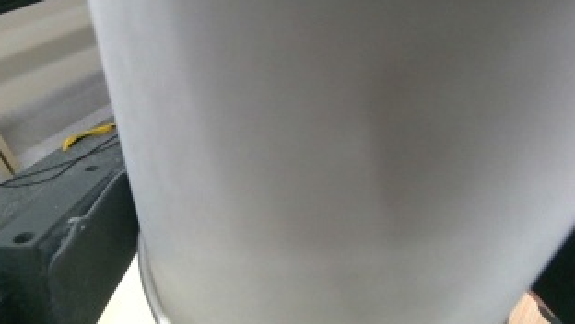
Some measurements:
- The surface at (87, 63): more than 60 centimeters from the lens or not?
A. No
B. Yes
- B.
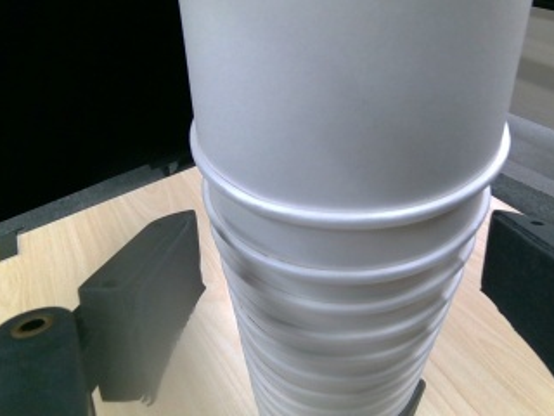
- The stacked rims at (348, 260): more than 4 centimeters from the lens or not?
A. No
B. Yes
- B.
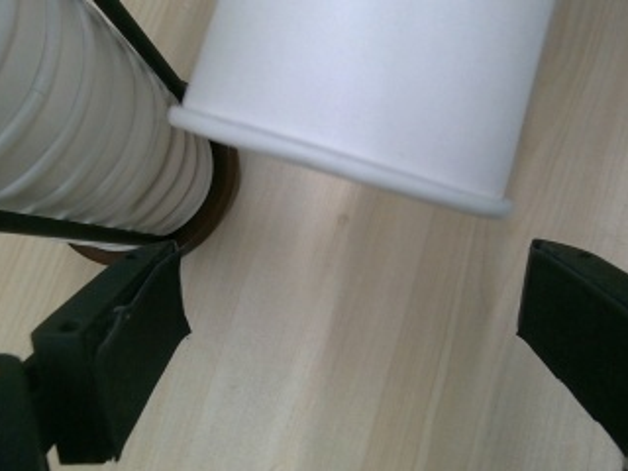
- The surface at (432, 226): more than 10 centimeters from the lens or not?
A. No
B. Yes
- B.
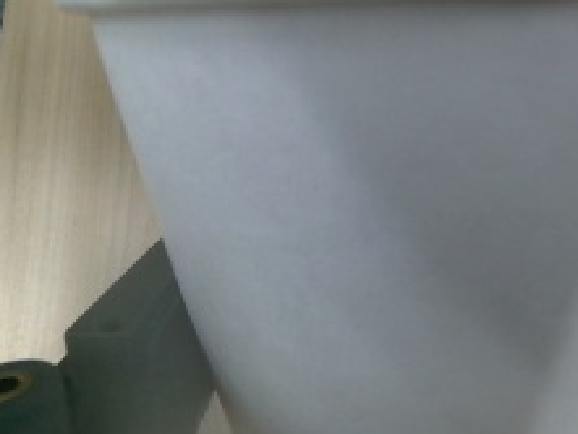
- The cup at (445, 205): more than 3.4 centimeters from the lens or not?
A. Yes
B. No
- A.
